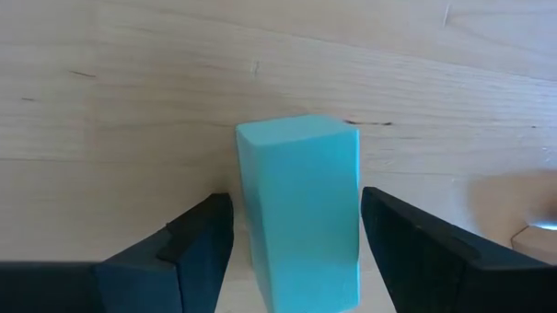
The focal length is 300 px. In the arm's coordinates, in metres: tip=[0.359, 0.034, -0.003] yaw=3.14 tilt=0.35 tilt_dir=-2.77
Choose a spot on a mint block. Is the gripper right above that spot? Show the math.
Mint block: pixel (300, 202)
Where the gripper would land: (292, 202)
Error right in the image ≈ -0.007 m (measured in the arm's xy plane; from this camera angle, the point appears right of the landing spot)
Error up in the image ≈ 0.010 m
Image right, in the arm's axes = (cos(yaw), sin(yaw)) = (cos(3.14), sin(3.14)) = (-1.000, 0.002)
Image up, in the arm's axes = (-sin(yaw), cos(yaw)) = (-0.002, -1.000)
Move = error right × image right + error up × image up = -0.007 × (-1.000, 0.002) + 0.010 × (-0.002, -1.000) = (0.007, -0.010) m
Goal = tip + move = (0.359, 0.034) + (0.007, -0.010) = (0.366, 0.024) m
Distance to move = √(0.007² + (-0.010)²) = 0.012 m
Lined up (within 0.02 m)? 0.012 < 0.02, so yes
